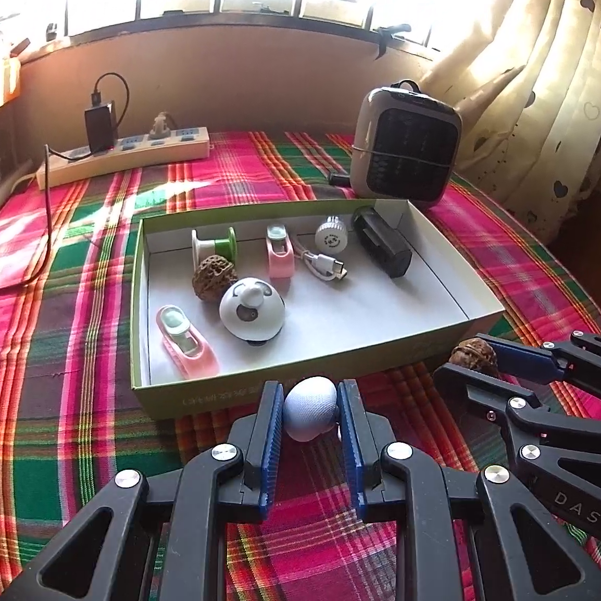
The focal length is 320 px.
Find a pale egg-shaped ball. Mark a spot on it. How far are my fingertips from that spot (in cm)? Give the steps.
Where the fingertips would meet: at (308, 391), depth ≈ 13.1 cm
Pale egg-shaped ball: at (310, 406), depth ≈ 10.8 cm
Ahead = object depth − fingertip depth = 10.8 − 13.1 = -2.3 cm
Right of the fingertips ≈ 0.1 cm
Down from the fingertips ≈ -0.1 cm
Total distance = √(ahead² + right² + down²) = √((-2.3)² + 0.1² + (-0.1)²) = 2.3 cm
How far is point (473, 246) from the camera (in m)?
0.325
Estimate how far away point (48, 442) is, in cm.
12.5
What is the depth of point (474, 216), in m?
0.384
